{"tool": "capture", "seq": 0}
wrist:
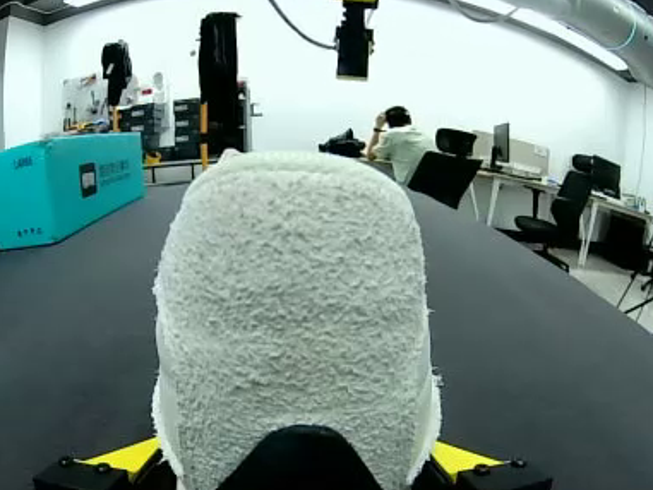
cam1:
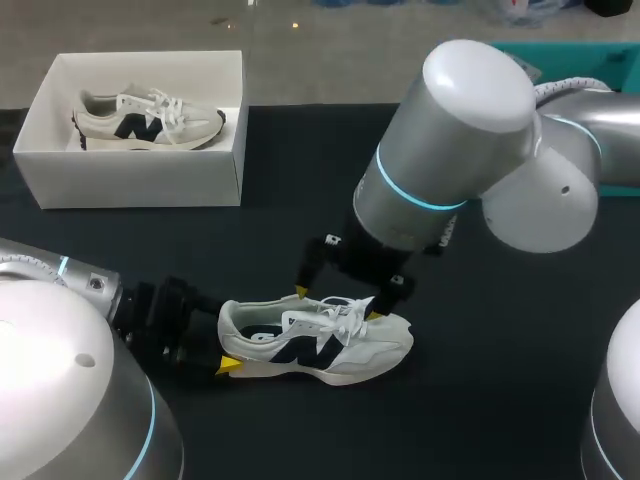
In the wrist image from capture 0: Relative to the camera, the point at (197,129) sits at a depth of 2.60 m.
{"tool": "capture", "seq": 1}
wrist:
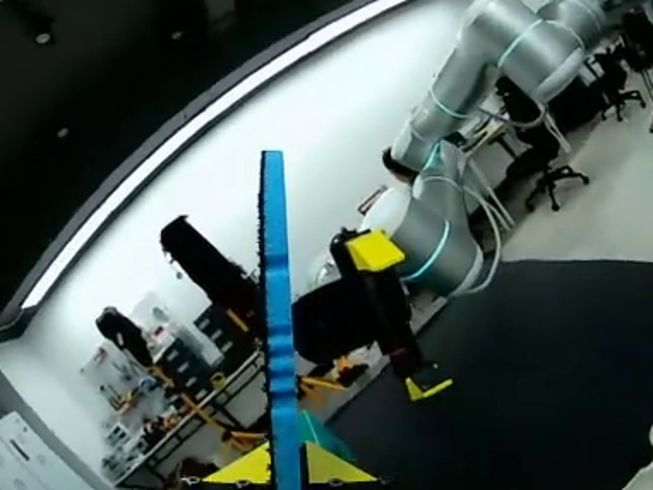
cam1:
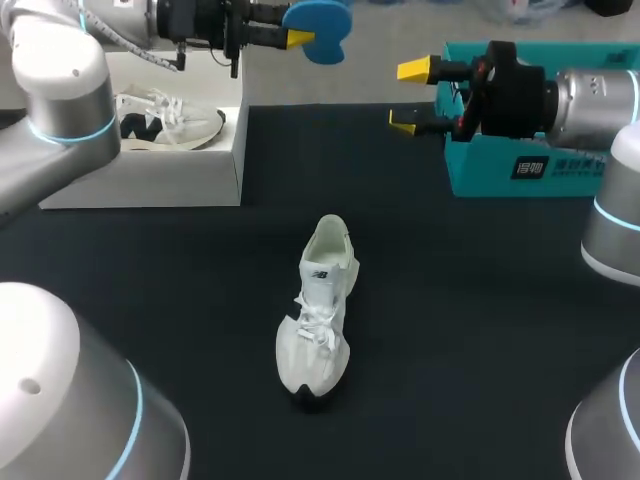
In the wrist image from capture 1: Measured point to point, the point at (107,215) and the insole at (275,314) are 3.29 m apart.
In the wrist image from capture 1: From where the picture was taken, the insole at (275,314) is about 0.09 m away.
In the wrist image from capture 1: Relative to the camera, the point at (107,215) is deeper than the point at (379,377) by 1.80 m.
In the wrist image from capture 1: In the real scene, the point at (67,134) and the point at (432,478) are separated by 3.49 m, point to point.
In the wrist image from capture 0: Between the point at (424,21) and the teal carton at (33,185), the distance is 3.61 m.
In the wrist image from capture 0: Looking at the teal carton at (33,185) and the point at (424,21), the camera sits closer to the teal carton at (33,185).
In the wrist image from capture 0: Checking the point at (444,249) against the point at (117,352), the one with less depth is the point at (117,352).
